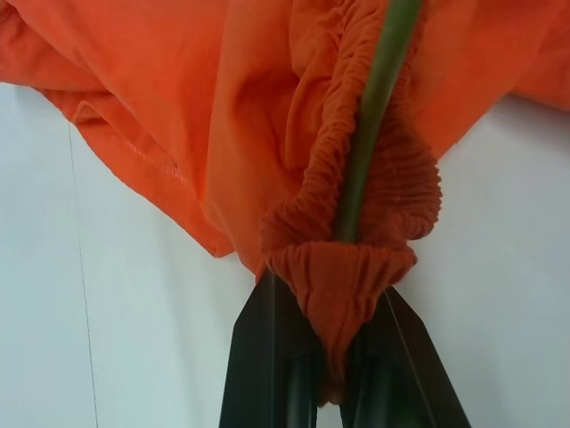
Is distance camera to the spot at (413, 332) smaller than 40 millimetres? Nope
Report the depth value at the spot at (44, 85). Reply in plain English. The spot at (44, 85) has a depth from the camera of 177 millimetres.
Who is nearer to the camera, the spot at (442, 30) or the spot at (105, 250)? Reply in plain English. In this photo, of the spot at (442, 30) and the spot at (105, 250), the one closer to the camera is the spot at (442, 30).
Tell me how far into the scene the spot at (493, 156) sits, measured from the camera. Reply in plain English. The spot at (493, 156) lies at roughly 126 millimetres from the camera.
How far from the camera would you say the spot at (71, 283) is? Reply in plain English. Along the camera's viewing axis, the spot at (71, 283) is 210 millimetres out.
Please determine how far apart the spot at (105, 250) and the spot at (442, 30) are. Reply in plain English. From the spot at (105, 250) to the spot at (442, 30) it is 193 millimetres.
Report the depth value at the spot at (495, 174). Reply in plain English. The image puts the spot at (495, 174) at a depth of 126 millimetres.
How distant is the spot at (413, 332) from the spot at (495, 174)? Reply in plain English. The Euclidean distance from the spot at (495, 174) to the spot at (413, 332) measures 92 millimetres.
